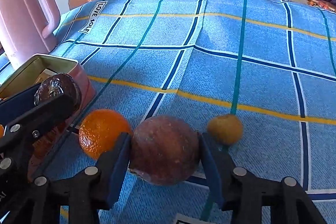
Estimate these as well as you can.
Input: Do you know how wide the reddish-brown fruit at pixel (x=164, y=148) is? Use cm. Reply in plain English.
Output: The reddish-brown fruit at pixel (x=164, y=148): about 4.1 centimetres.
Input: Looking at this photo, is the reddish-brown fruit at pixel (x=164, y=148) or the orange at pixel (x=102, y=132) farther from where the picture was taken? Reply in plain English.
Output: The orange is the farther one.
